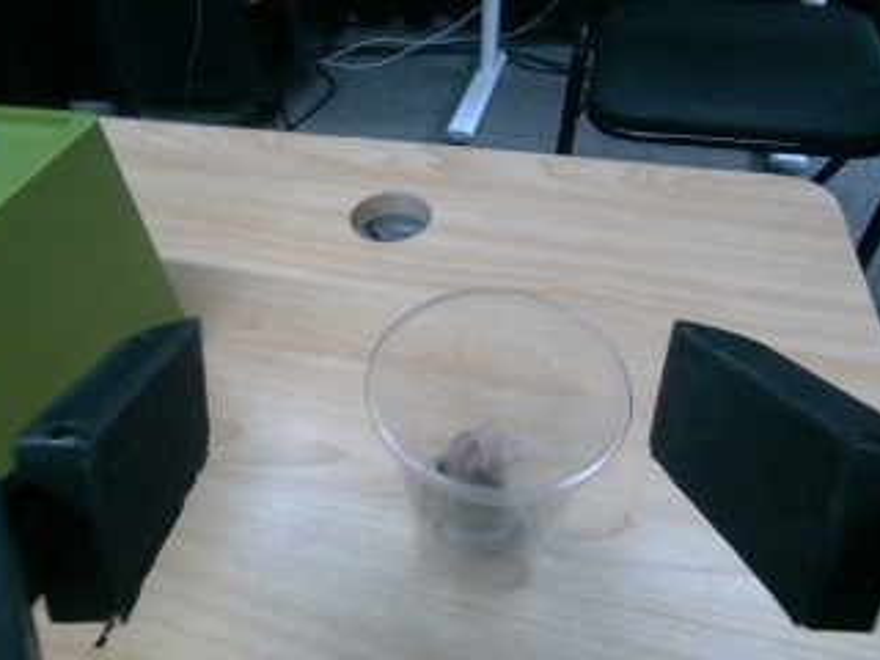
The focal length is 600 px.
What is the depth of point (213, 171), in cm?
41.9
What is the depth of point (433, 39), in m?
1.891
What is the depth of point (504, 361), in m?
0.194
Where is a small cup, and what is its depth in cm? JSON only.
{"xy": [499, 383], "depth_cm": 19.9}
